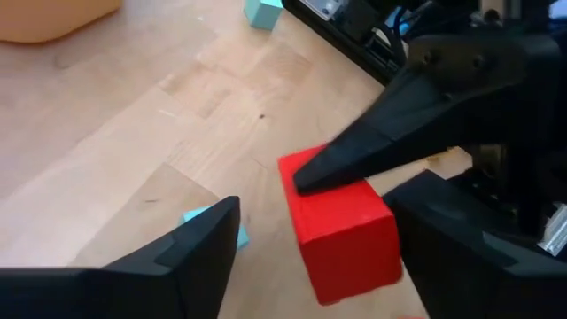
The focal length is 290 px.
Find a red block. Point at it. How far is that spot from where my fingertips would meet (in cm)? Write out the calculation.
Where the fingertips would meet: pixel (312, 212), depth ≈ 11.0 cm
Red block: pixel (343, 220), depth ≈ 8.6 cm
Ahead = object depth − fingertip depth = 8.6 − 11.0 = -2.4 cm
Right of the fingertips ≈ 0.7 cm
Down from the fingertips ≈ -0.2 cm
Total distance = √(ahead² + right² + down²) = √((-2.4)² + 0.7² + (-0.2)²) = 2.5 cm
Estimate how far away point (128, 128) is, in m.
0.199
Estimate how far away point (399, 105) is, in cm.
10.5
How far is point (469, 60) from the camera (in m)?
0.091
